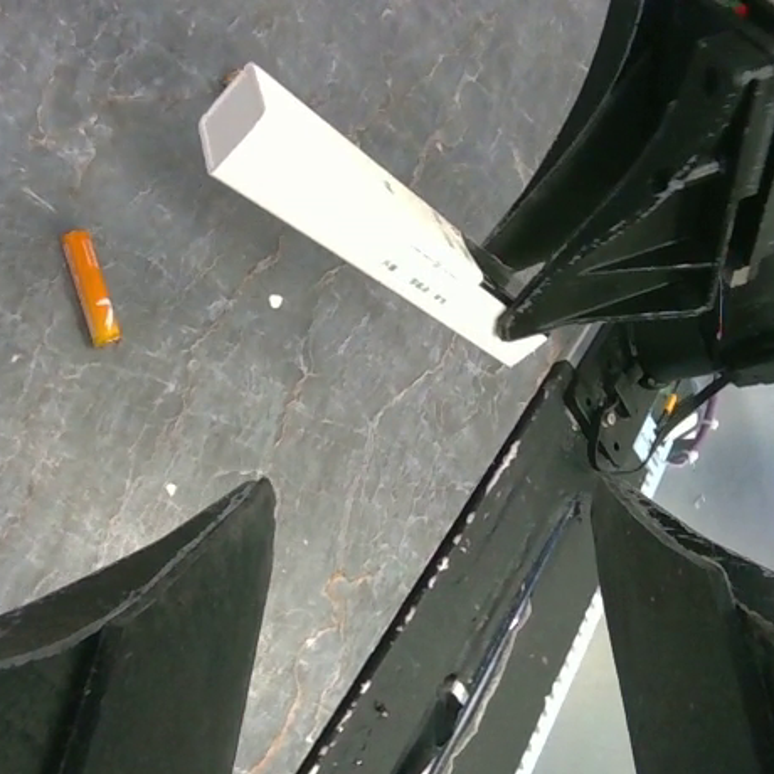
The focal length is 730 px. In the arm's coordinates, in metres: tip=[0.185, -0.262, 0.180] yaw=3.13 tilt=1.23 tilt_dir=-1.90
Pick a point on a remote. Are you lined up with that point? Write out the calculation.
Remote: pixel (359, 211)
Going straight down, the gripper lands at: (132, 536)
Error right in the picture: about 0.016 m
Error up in the picture: about 0.092 m
Picture right, in the arm's axes = (cos(yaw), sin(yaw)) = (cos(3.13), sin(3.13)) = (-1.000, 0.012)
Picture up, in the arm's axes = (-sin(yaw), cos(yaw)) = (-0.012, -1.000)
Move = error right * picture right + error up * picture up = 0.016 * (-1.000, 0.012) + 0.092 * (-0.012, -1.000) = (-0.017, -0.092) m
New position = tip + move = (0.185, -0.262) + (-0.017, -0.092) = (0.168, -0.354) m
Length of the move = sqrt((-0.017)^2 + (-0.092)^2) = 0.094 m
Lined up (within 0.02 m)? 0.094 >= 0.02, so no
